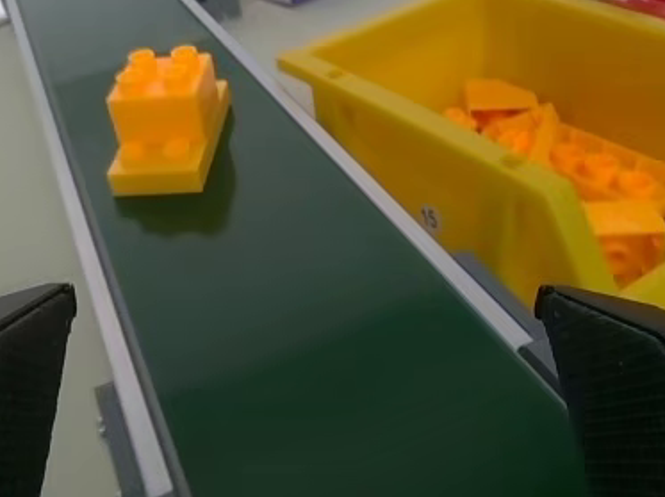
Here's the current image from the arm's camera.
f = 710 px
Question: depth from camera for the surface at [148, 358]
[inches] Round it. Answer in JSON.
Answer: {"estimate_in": 7}

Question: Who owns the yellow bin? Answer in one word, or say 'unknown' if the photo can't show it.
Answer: Unknown

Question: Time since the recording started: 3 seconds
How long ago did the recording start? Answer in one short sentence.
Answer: The recording started 3 seconds ago.

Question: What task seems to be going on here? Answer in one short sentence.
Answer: The gripper seems to be sorting or picking up toy bricks.

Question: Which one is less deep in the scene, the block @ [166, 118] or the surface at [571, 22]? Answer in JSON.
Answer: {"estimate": "block @ [166, 118]"}

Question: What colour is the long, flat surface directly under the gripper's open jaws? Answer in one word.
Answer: Green

